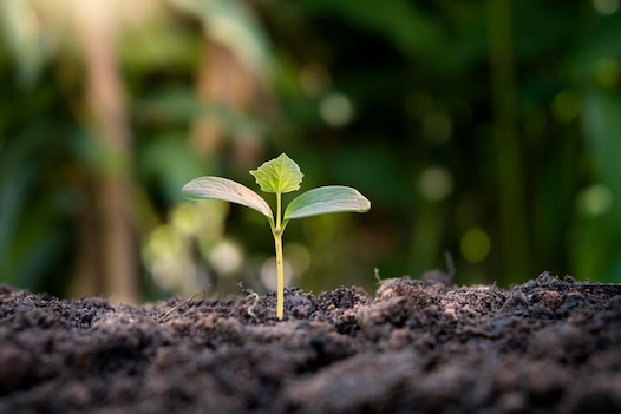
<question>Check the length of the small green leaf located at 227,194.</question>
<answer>4.0 cm.</answer>
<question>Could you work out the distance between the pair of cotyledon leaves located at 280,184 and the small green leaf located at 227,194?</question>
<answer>2.7 cm.</answer>
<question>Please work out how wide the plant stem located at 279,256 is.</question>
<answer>0.3 cm.</answer>
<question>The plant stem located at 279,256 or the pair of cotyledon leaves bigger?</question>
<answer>The pair of cotyledon leaves.</answer>
